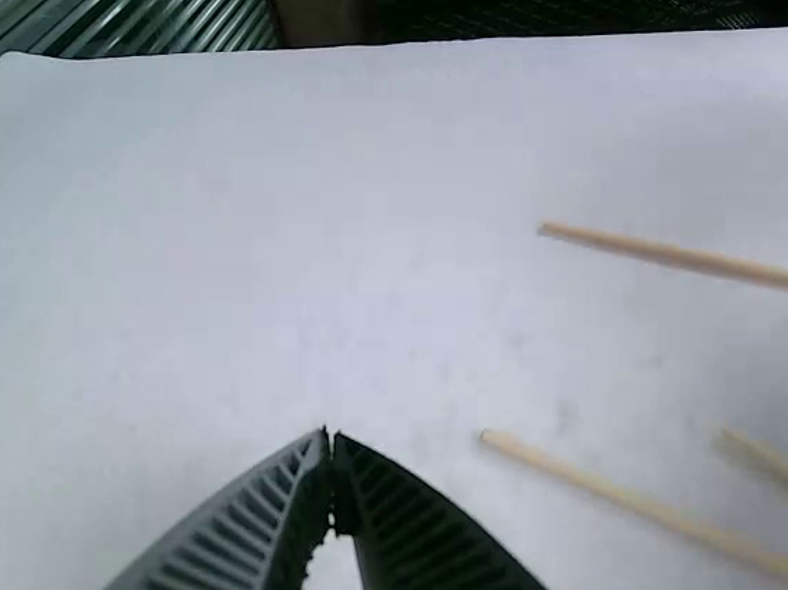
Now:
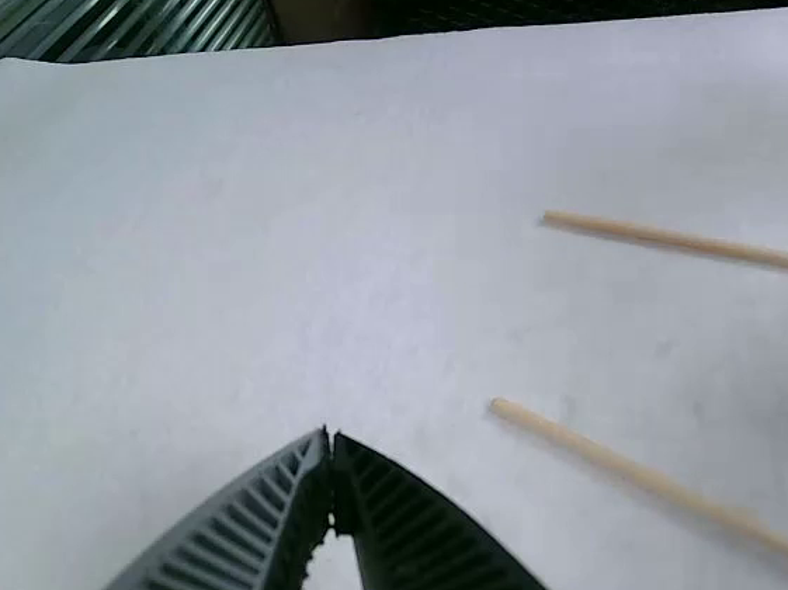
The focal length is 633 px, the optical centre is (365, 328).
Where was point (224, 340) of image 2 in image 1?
[222, 342]
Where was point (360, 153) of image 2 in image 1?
[362, 159]
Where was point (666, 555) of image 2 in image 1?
[656, 567]
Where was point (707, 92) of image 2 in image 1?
[706, 109]
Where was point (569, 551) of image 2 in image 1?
[561, 560]
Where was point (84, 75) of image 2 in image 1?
[87, 71]
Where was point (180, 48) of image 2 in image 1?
[182, 47]
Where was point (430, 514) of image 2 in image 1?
on the gripper
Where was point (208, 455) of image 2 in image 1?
[204, 456]
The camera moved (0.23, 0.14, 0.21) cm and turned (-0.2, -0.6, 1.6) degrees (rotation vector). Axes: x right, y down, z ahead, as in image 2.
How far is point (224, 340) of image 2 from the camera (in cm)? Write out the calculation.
Same point in image 1: (222, 342)
Lens distortion: small
Corrected for the turn = (222, 342) rotated by (0.2, 0.6, -1.6) degrees = (229, 344)
Parallax in x = 229 - 224 = 5 px, too small to triangulate
Estimated depth: about 29.2 cm
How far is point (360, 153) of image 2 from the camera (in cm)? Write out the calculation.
Same point in image 1: (362, 159)
Lens distortion: small
Corrected for the turn = (362, 159) rotated by (0.2, 0.6, -1.6) degrees = (364, 157)
Parallax in x = 364 - 360 = 4 px, too small to triangulate
Estimated depth: about 36.4 cm
